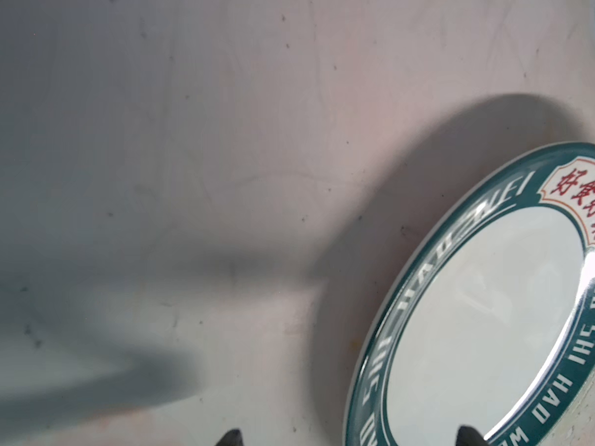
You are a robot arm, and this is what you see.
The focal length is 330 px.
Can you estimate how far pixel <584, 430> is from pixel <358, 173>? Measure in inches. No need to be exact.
13
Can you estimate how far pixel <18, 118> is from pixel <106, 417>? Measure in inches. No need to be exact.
3
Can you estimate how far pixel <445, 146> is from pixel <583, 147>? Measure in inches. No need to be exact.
2
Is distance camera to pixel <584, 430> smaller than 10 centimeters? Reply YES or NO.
NO
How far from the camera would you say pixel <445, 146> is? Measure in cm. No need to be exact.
11
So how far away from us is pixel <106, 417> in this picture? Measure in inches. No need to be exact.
4
